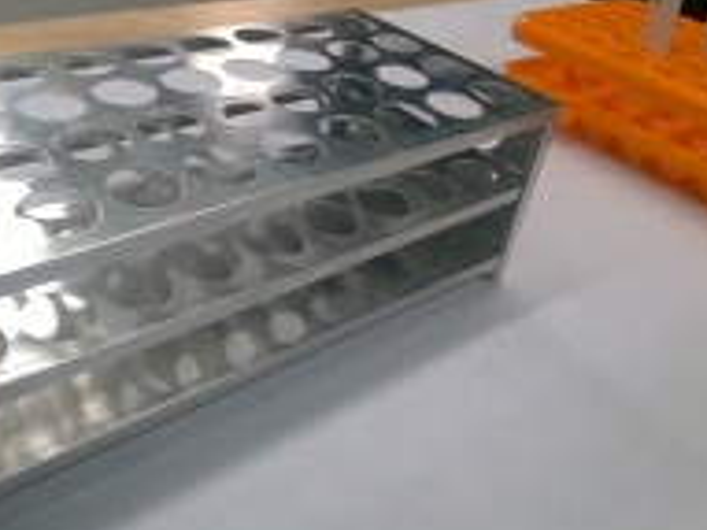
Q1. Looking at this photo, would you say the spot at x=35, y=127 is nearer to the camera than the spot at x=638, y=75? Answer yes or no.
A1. Yes.

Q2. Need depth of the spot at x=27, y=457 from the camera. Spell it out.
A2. Nineteen centimetres.

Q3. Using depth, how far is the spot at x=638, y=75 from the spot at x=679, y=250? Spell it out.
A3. Nine centimetres.

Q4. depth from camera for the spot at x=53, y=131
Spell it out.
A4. Twenty centimetres.

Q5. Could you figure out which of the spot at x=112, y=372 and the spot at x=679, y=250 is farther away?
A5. The spot at x=679, y=250.

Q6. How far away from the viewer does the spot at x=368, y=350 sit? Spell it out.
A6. Twenty-seven centimetres.

